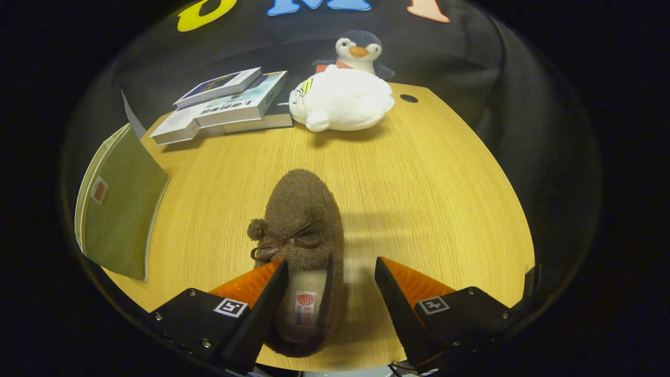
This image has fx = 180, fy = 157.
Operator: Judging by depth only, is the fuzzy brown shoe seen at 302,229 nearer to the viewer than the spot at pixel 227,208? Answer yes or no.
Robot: Yes
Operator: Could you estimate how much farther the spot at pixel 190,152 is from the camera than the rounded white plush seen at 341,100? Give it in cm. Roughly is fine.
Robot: 5cm
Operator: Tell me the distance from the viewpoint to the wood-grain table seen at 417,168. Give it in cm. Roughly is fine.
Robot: 28cm
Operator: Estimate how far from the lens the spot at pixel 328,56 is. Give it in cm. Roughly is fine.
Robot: 50cm
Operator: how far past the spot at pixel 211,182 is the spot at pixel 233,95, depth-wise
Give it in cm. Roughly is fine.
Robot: 6cm
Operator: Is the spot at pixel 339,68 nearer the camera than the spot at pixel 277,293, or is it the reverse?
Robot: The spot at pixel 277,293
